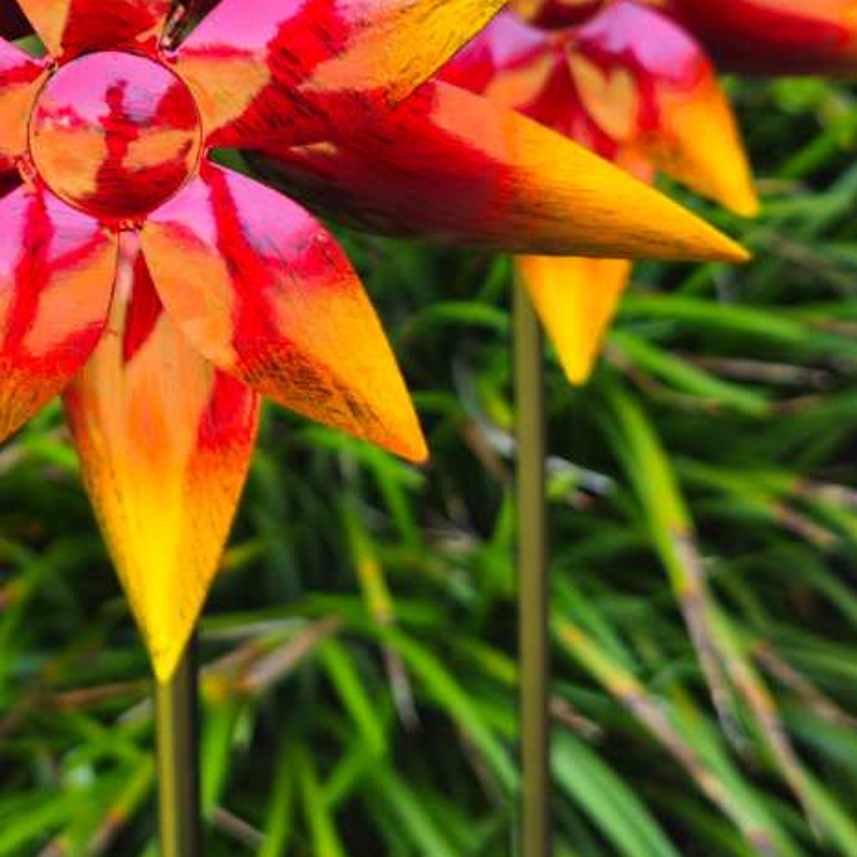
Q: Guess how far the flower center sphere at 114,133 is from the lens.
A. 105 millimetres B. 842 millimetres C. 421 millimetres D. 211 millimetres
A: C
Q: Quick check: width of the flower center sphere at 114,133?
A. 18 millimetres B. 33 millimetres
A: B
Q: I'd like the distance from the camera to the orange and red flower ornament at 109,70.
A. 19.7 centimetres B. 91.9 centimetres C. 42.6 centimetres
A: C
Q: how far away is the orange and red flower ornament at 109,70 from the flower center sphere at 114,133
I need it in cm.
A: 1.3 centimetres
